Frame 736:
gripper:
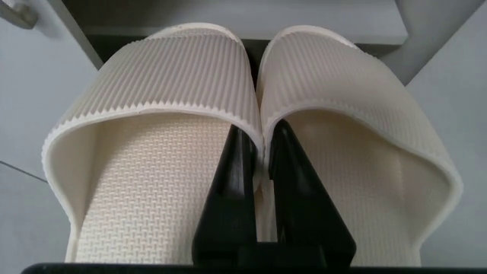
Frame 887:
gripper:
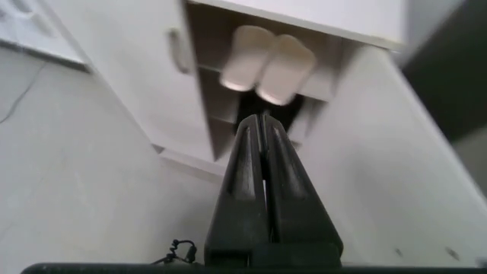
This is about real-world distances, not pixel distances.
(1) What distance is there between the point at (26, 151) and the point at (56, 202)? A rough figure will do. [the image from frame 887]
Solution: about 30cm
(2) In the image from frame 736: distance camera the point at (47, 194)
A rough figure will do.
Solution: about 77cm
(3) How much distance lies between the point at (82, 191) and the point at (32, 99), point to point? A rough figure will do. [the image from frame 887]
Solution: about 56cm
